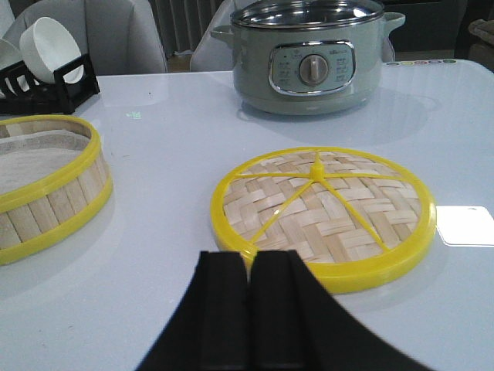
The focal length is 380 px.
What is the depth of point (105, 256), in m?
0.36
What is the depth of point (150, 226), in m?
0.40
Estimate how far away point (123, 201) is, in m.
0.44
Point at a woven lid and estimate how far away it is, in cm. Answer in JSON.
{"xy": [356, 214], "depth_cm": 33.7}
